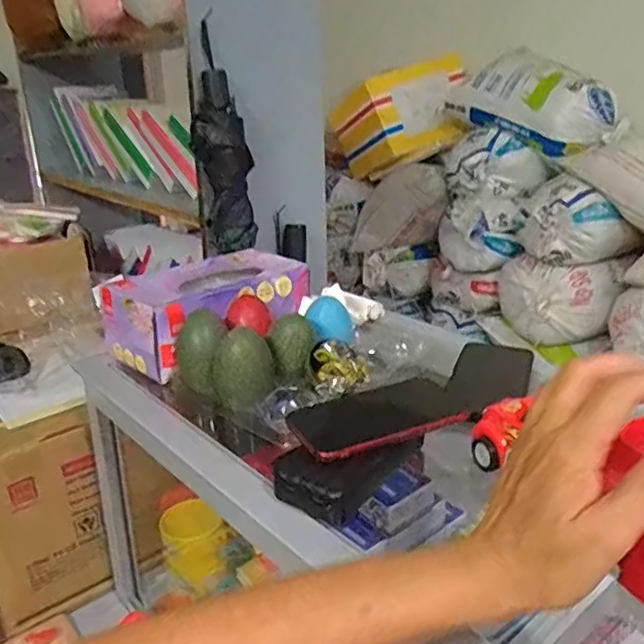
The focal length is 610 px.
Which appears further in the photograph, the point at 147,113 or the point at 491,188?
the point at 491,188

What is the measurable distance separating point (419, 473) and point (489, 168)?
5.322 feet

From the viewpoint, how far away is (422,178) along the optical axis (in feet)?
7.474

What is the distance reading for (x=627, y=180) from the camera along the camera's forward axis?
1827 mm

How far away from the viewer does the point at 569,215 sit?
6.183 feet

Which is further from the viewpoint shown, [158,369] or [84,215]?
[84,215]

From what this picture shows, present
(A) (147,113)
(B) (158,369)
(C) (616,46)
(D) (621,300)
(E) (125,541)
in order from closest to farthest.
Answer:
(B) (158,369) < (E) (125,541) < (A) (147,113) < (D) (621,300) < (C) (616,46)

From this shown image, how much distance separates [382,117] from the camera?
7.791 feet

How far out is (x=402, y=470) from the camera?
74.2 cm

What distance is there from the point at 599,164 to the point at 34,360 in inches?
67.35

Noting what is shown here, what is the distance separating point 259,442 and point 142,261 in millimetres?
696

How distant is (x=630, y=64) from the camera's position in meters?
2.164

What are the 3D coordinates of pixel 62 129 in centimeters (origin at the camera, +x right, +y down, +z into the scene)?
(-59.0, -43.9, 137.9)

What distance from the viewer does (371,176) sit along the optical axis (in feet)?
8.529

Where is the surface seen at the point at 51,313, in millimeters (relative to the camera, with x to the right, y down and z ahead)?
(-433, -14, 968)

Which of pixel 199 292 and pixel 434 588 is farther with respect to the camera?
pixel 199 292

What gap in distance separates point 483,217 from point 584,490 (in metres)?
1.918

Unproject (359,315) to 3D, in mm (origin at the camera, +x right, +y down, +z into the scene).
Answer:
(50, -9, 817)

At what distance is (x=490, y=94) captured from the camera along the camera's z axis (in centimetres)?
215.8

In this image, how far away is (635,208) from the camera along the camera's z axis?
1.745 metres

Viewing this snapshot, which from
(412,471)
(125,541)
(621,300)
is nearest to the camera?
(412,471)

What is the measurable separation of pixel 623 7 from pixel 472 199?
83.1 centimetres

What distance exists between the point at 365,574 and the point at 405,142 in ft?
7.590
